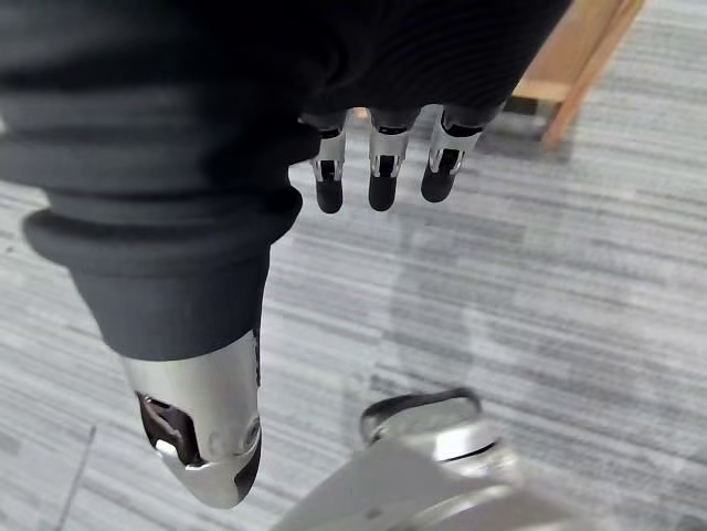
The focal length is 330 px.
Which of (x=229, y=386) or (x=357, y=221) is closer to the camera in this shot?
(x=229, y=386)

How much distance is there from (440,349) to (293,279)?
0.272m

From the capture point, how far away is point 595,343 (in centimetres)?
50.3

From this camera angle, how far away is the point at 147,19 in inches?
1.37

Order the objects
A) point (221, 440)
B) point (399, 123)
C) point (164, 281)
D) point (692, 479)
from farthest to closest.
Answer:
1. point (692, 479)
2. point (399, 123)
3. point (221, 440)
4. point (164, 281)

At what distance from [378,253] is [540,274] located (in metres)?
0.264

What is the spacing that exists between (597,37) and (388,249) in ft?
1.234

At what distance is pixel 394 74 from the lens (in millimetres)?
73

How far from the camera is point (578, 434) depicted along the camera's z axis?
0.473 metres

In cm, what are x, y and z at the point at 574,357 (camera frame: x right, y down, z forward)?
(34.7, 12.0, 50.1)

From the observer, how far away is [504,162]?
1.950 ft

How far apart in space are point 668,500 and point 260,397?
599mm

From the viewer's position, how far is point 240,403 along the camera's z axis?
0.246 ft

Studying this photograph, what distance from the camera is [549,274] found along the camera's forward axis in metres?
0.537

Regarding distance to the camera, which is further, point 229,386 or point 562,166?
point 562,166

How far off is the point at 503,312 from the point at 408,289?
0.500 feet

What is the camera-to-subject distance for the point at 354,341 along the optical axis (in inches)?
21.48

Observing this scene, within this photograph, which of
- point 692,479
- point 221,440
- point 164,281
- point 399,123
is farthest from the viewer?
point 692,479

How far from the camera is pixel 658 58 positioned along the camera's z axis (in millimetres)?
611

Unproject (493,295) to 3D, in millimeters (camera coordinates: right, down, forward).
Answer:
(240, 29, 538)

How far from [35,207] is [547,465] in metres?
1.062

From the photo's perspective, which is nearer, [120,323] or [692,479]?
[120,323]

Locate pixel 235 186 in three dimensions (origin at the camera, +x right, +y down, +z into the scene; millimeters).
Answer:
(-16, -13, 48)
